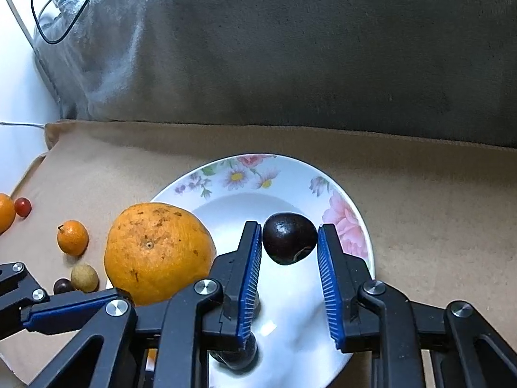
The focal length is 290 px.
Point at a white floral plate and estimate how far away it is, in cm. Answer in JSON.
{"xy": [300, 340], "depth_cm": 13.0}
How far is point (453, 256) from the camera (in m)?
0.143
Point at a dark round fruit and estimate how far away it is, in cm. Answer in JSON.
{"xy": [289, 245], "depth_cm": 11.6}
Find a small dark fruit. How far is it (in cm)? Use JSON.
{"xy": [63, 285], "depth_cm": 19.3}
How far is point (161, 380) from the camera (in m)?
0.044
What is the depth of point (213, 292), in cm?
7.6
